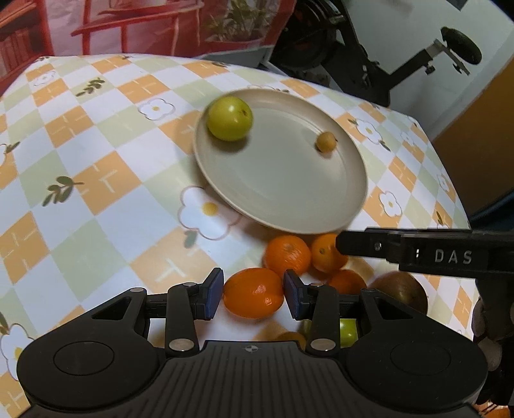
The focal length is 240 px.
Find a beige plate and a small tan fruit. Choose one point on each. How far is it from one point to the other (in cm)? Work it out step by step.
Beige plate: pixel (276, 183), depth ≈ 24.1 cm
Small tan fruit: pixel (326, 141), depth ≈ 26.6 cm
Difference across the image ≈ 8.4 cm
Depth difference = 26.6 − 24.1 = 2.5 cm
Straight-line distance = √(difference across the image² + depth difference²) = √(8.4² + 2.5²) = 8.8 cm
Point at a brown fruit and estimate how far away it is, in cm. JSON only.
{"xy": [402, 288], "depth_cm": 17.1}
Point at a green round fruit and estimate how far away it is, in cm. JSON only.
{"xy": [230, 119], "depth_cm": 21.6}
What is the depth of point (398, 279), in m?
0.178
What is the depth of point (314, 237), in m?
0.221
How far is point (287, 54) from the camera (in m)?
1.101
